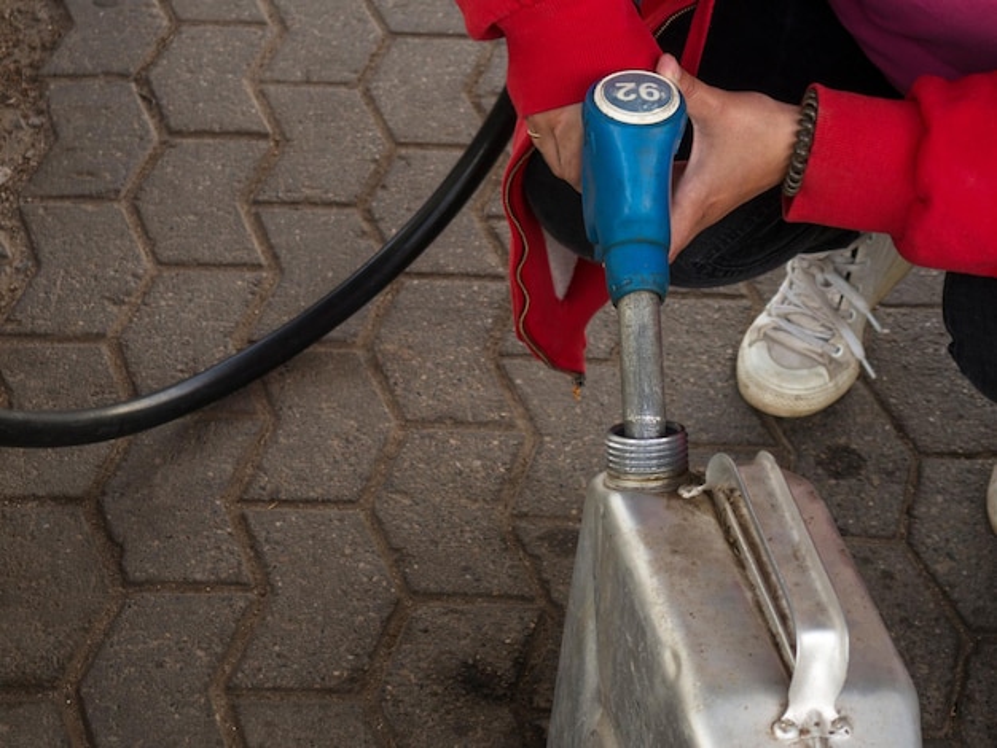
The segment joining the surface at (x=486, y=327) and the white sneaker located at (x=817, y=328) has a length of 0.3 m.
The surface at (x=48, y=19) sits 2.3 m from the camera.
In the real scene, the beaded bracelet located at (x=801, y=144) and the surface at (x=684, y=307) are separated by 0.7 m, point to point.
